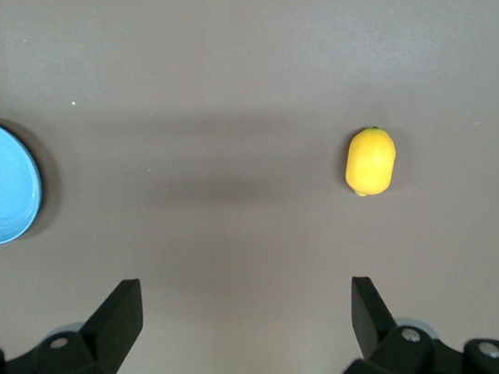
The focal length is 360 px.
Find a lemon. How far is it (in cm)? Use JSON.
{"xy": [371, 161], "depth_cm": 43.6}
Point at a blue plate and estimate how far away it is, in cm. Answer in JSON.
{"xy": [2, 181], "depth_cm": 54.1}
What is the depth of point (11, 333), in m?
0.617
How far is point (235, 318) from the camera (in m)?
0.565
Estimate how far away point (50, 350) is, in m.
0.100
